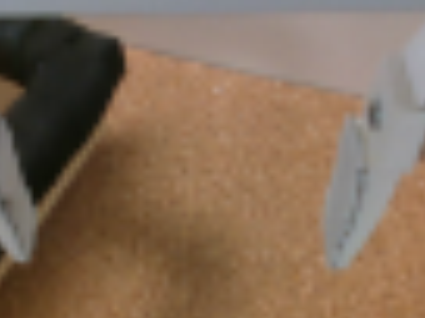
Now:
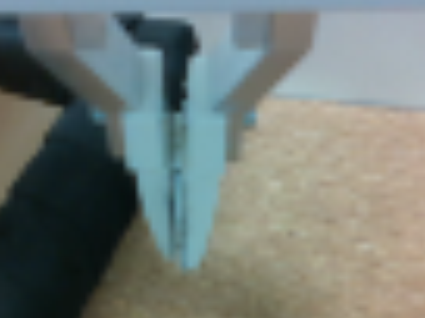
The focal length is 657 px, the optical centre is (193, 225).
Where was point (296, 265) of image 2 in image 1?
hidden
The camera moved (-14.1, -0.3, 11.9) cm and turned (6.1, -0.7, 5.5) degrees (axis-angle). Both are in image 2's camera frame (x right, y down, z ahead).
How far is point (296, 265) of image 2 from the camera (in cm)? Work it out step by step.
Same point in image 1: hidden, so can't triangulate
Estimated depth ~ 33.0 cm
